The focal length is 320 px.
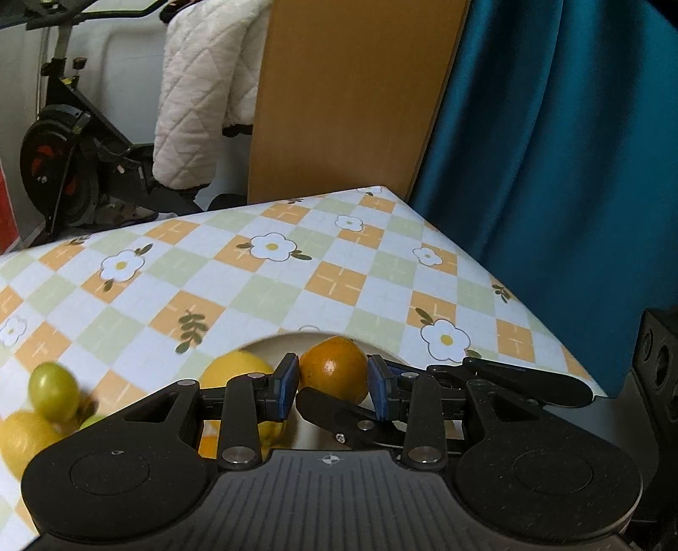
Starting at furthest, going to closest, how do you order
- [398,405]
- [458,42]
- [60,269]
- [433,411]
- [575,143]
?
[458,42] > [575,143] > [60,269] > [398,405] > [433,411]

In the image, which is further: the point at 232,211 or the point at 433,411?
the point at 232,211

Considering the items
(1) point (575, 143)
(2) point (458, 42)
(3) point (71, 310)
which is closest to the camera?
(3) point (71, 310)

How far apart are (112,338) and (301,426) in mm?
183

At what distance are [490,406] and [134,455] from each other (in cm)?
9.2

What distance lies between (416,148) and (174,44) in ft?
1.972

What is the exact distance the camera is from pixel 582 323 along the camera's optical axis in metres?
0.351

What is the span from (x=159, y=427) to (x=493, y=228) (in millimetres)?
565

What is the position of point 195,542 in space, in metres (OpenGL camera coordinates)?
(-0.022, -0.041, -0.035)

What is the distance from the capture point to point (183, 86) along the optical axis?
515 millimetres

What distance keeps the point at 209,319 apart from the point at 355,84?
428 millimetres

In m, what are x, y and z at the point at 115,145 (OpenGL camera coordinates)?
(-0.612, 0.400, -0.672)

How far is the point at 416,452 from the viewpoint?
0.201ft

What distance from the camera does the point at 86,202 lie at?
87.0 centimetres

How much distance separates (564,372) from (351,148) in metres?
0.484

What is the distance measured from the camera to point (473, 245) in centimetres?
55.1

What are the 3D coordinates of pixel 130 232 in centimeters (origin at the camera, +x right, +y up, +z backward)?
(-25.7, 7.0, -34.2)

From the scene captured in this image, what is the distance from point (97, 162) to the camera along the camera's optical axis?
2.608ft

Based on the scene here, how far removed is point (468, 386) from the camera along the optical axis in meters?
0.094

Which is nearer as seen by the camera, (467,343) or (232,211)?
(467,343)

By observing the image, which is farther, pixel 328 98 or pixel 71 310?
pixel 328 98

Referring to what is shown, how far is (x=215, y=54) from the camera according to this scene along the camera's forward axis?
479 millimetres

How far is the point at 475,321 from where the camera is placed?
0.333 metres
